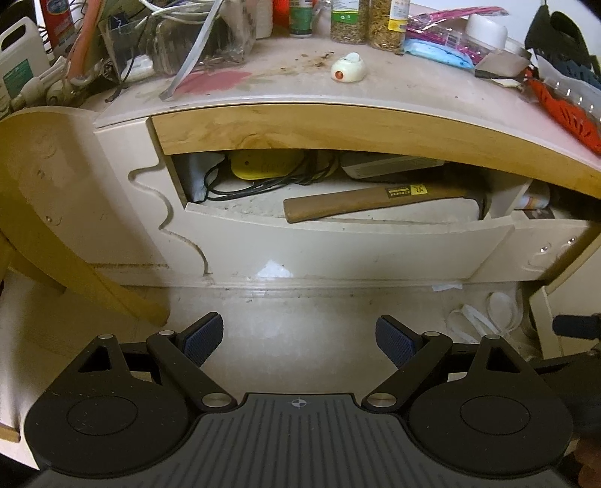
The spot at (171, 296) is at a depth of 20 inches.
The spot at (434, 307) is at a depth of 19 inches.
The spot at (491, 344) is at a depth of 3 inches.
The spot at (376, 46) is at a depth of 13 inches.
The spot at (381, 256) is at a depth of 15 inches.
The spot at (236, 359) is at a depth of 17 inches.
